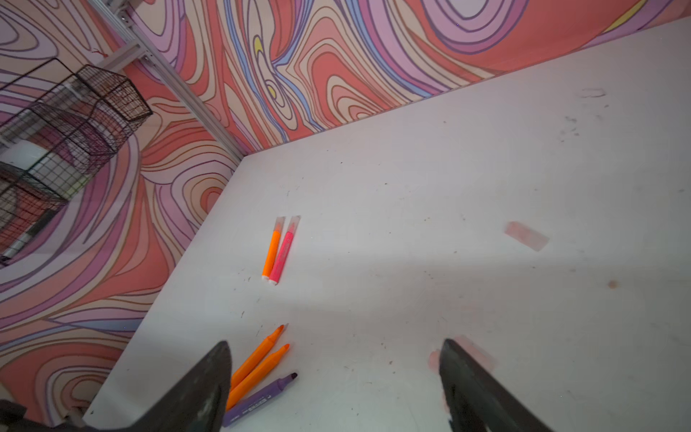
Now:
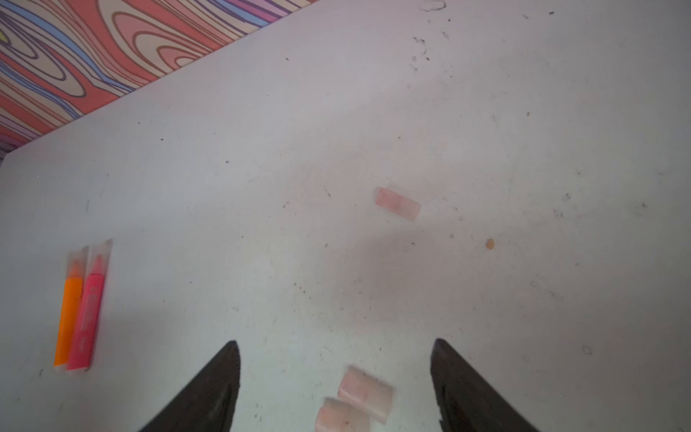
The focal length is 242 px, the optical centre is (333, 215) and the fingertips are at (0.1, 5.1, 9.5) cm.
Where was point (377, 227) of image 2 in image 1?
[502, 248]
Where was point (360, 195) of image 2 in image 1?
[491, 224]
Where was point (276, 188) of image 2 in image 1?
[421, 207]
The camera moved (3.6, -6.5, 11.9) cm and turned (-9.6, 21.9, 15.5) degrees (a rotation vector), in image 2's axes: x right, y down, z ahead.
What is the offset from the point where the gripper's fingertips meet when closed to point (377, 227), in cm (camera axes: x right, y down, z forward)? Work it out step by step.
In image 1: (502, 248)
Lens distortion: small
Corrected for the turn = (502, 248) rotated by (9.6, -21.9, -15.5) degrees = (387, 177)
Parallax in y = 177 - 227 = -50 px
Pixels from centre = 177 - 215 = -38 px
Depth = (focal length * move down - pixels from centre * move ahead) / parallax = (242 * (-6.5) - (-38) * 11.9) / (-50) = (-1573 - (-452.2)) / (-50) = -1120.8 / (-50) = 22.4 cm
Right of the camera = (x - centre x) * depth / focal length = (377 - 333) * 22.4 / 242 = 4.1 cm
Down from the camera = (y - centre y) * depth / focal length = (227 - 215) * 22.4 / 242 = 1.1 cm
Offset = (right, down, depth) - fingertips = (4.1, 1.1, 22.4) - (0.1, 5.1, 9.5) = (4.0, -4.0, 12.9) cm
Would closing now pinch that exact spot? no
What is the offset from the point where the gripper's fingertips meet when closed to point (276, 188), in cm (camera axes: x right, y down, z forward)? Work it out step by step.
In image 1: (421, 207)
Lens distortion: small
Corrected for the turn = (421, 207) rotated by (9.6, -21.9, -15.5) degrees = (316, 157)
Parallax in x = 316 - 276 = 40 px
Pixels from centre = 316 - 333 = -17 px
Depth = (focal length * move right - pixels from centre * move ahead) / parallax = (242 * 3.6 - (-17) * 11.9) / 40 = (871.2 - (-202.3)) / 40 = 1073.5 / 40 = 26.8 cm
Right of the camera ≈ -6.3 cm
Down from the camera ≈ -2.8 cm
Offset = (right, down, depth) - fingertips = (-6.3, -2.8, 26.8) - (0.1, 5.1, 9.5) = (-6.4, -7.9, 17.3) cm
Would closing now pinch that exact spot? no
